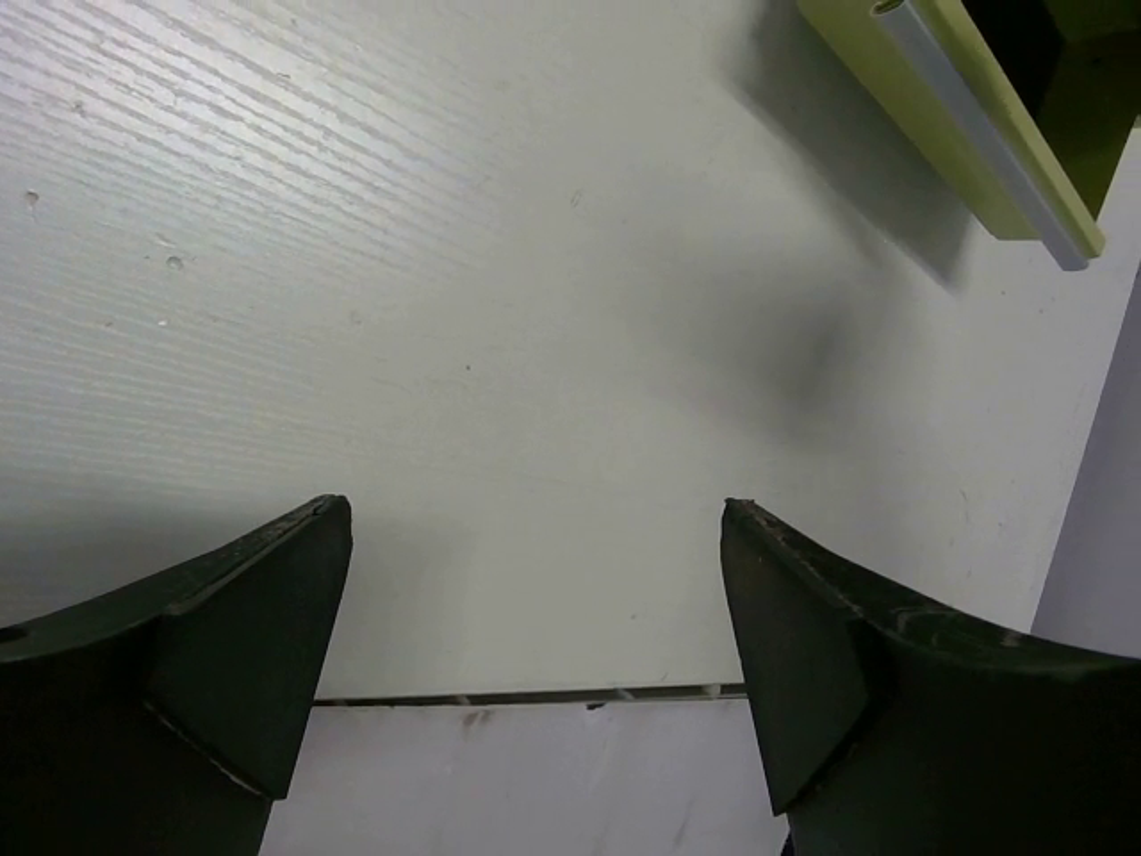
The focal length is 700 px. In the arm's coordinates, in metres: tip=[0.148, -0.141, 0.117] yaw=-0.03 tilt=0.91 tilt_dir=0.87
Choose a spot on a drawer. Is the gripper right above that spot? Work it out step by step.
Drawer: pixel (961, 111)
Spot straight below the gripper: (342, 430)
Offset right in the picture ~ 0.253 m
Offset up in the picture ~ 0.119 m
Picture right, in the arm's axes = (cos(yaw), sin(yaw)) = (cos(-0.03), sin(-0.03)) = (1.000, -0.030)
Picture up, in the arm's axes = (-sin(yaw), cos(yaw)) = (0.030, 1.000)
Move = offset right * picture right + offset up * picture up = 0.253 * (1.000, -0.030) + 0.119 * (0.030, 1.000) = (0.257, 0.111) m
Goal = tip + move = (0.148, -0.141) + (0.257, 0.111) = (0.405, -0.030) m
Distance to move = sqrt(0.257**2 + 0.111**2) = 0.280 m
Lined up (within 0.02 m)? 0.280 >= 0.02, so no
